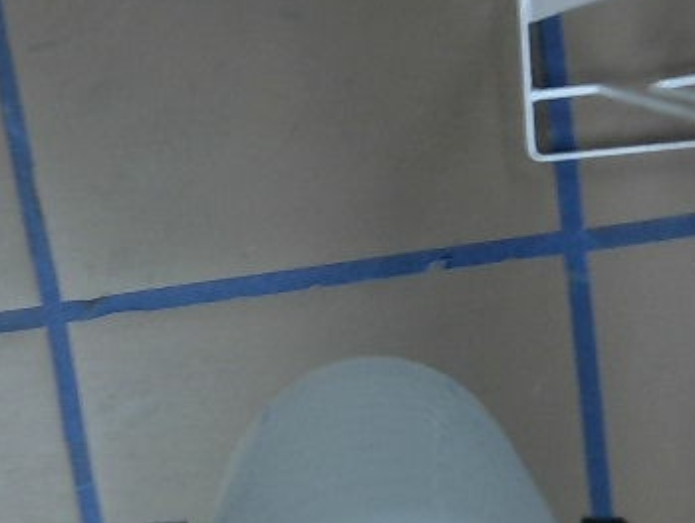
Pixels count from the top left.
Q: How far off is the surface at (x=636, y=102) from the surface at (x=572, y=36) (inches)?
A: 1.5
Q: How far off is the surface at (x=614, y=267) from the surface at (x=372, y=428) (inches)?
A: 10.7
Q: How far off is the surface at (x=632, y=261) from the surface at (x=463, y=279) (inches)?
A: 2.9
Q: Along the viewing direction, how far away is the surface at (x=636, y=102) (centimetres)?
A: 39.1
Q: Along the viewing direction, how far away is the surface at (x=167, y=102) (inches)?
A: 15.9
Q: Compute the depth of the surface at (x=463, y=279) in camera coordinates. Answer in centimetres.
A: 41.1
